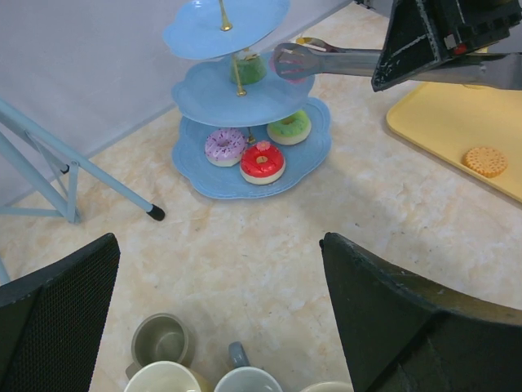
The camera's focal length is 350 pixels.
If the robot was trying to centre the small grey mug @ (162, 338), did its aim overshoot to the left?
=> no
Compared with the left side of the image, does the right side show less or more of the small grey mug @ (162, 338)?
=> less
